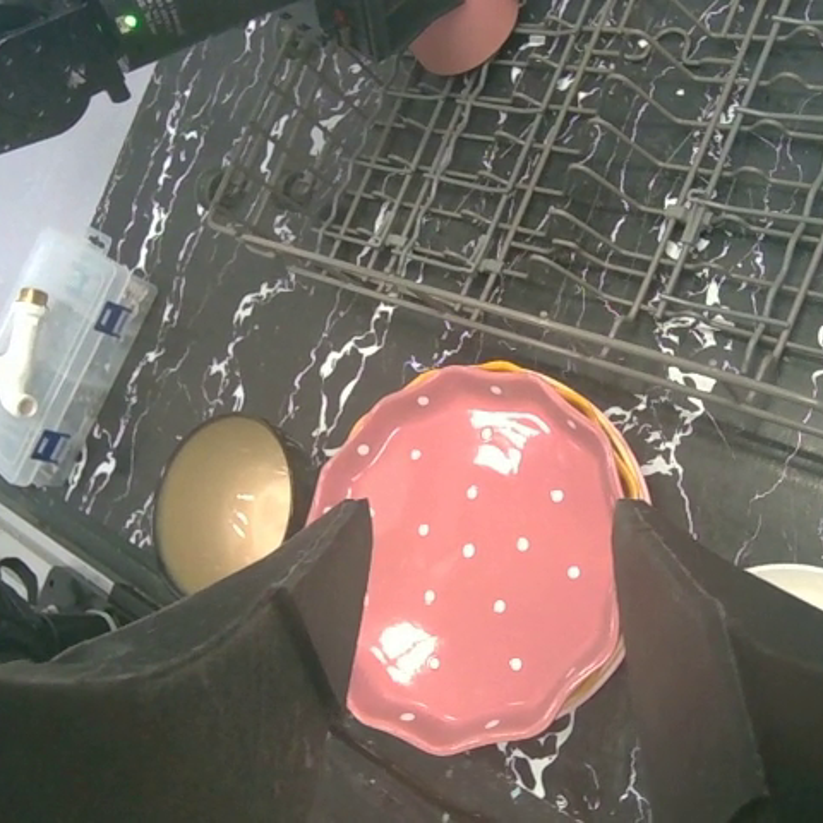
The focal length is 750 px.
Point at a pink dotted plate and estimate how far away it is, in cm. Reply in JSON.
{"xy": [475, 462], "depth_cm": 40.6}
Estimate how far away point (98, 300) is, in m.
0.612
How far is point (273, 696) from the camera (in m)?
0.087
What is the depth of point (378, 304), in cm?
52.4
